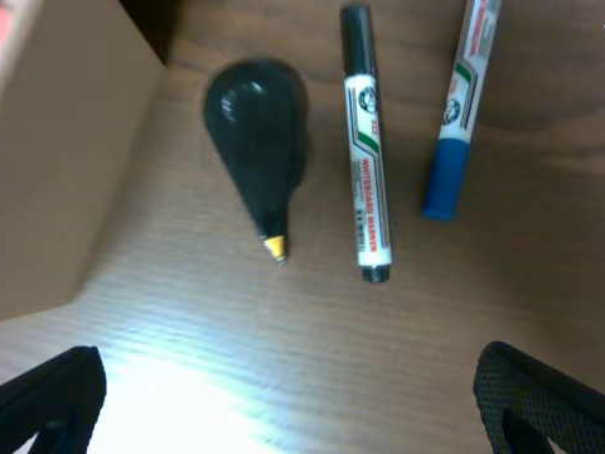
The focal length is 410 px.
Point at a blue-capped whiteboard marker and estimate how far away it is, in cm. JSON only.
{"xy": [455, 140], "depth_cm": 19.7}
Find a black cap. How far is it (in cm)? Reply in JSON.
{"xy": [357, 63], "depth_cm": 20.1}
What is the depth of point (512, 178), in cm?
20.9
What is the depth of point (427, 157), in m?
0.210
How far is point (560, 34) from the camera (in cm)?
21.3
